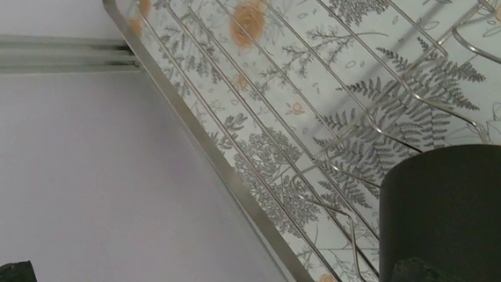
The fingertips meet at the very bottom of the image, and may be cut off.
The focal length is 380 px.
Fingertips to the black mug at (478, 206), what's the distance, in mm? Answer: 128 millimetres
